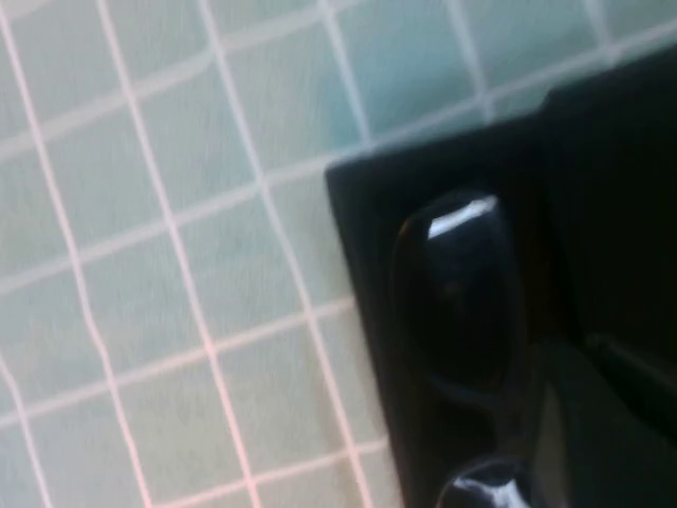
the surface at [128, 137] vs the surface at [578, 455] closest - The surface at [578, 455]
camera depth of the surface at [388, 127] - 223 mm
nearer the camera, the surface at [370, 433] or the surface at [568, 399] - The surface at [568, 399]
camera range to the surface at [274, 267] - 231 mm
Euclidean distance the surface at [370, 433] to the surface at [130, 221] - 117 mm
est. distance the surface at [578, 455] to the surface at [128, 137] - 204 mm
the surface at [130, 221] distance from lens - 239 mm
